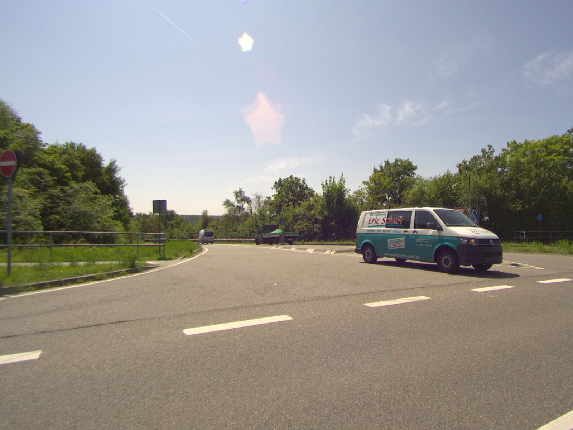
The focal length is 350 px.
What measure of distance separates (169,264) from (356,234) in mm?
6836

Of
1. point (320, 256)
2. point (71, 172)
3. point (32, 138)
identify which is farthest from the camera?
point (71, 172)

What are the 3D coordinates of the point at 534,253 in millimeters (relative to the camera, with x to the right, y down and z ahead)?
(11918, 1754, 16120)

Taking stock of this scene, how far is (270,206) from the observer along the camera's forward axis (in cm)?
5229

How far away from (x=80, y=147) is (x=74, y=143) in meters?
0.86

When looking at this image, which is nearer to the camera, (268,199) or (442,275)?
(442,275)

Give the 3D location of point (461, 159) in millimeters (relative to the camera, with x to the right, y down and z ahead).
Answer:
(21441, -6550, 41692)

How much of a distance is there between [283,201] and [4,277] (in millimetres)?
43391

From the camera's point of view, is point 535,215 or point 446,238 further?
point 535,215

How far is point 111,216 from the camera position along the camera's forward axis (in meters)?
39.5

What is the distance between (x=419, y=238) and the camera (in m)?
10.6

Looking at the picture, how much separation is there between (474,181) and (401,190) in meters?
8.67

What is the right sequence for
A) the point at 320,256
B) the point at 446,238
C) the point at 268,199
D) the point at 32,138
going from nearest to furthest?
the point at 446,238
the point at 320,256
the point at 32,138
the point at 268,199

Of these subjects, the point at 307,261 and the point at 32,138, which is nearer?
the point at 307,261

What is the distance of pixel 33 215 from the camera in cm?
2409

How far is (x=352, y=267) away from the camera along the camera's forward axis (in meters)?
10.5

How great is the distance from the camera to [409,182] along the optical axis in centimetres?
4522

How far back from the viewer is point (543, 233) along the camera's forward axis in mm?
32761

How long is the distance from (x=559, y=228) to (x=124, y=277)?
3860cm

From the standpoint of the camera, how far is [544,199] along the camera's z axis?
106 feet

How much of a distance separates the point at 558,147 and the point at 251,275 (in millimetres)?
39610

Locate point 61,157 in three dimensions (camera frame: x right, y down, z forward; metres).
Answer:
(-20.64, -5.06, 34.13)

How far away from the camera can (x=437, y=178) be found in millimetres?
37006
